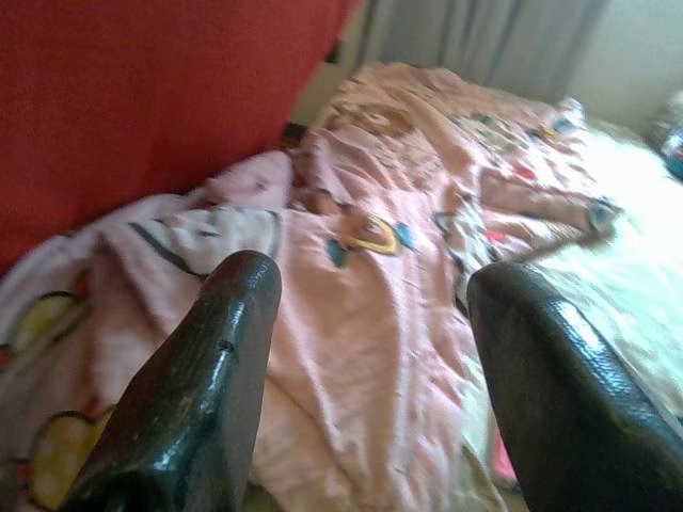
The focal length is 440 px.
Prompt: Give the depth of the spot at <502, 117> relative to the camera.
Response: approximately 106.4 centimetres

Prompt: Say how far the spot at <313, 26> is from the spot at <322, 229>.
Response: approximately 26.0 centimetres

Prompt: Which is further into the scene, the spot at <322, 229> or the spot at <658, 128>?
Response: the spot at <658, 128>

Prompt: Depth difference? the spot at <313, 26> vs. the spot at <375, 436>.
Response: approximately 19.9 centimetres

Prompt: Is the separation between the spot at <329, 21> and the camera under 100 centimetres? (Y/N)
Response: Y

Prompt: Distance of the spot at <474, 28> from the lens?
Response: approximately 126.0 centimetres

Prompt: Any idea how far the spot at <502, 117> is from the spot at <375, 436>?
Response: approximately 95.8 centimetres

